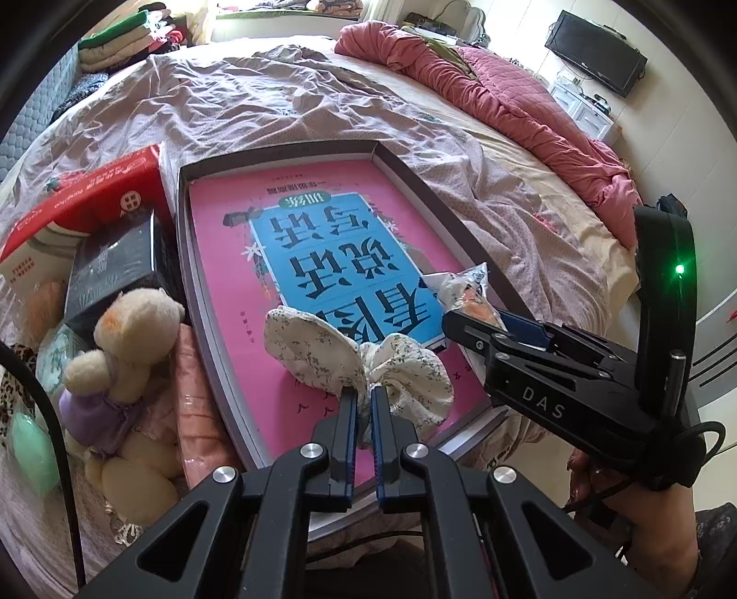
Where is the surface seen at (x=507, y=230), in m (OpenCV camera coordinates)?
(0.169, -0.110, 0.296)

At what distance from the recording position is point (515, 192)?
1.194 ft

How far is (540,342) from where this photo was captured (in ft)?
0.55

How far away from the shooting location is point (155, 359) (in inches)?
4.26

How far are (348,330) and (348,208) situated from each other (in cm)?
12.7

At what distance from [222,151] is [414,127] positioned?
12.42 inches

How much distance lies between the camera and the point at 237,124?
0.30 meters

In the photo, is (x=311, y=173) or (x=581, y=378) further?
(x=311, y=173)

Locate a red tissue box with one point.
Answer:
[88, 198]

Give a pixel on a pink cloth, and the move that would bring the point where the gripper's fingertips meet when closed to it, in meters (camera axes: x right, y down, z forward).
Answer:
[198, 406], offset (-0.083, 0.007, -0.012)

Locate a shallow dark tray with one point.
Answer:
(419, 189)

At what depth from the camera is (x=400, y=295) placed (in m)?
0.22

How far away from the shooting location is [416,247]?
24.9cm

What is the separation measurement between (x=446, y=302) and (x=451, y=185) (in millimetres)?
188

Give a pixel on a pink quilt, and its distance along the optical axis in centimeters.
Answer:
(507,102), 51.1 centimeters

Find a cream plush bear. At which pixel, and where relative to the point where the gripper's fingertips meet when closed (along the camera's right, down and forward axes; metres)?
[129,350], offset (-0.103, -0.022, -0.039)

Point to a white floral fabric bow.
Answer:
[323, 355]

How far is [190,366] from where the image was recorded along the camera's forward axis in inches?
4.96

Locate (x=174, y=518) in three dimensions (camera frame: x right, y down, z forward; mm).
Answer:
(-47, 48, 45)

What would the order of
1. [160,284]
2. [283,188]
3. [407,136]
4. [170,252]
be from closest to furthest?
[160,284] → [170,252] → [283,188] → [407,136]

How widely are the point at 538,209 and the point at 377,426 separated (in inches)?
17.45

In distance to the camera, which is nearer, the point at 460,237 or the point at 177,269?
the point at 177,269

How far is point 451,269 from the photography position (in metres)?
0.25
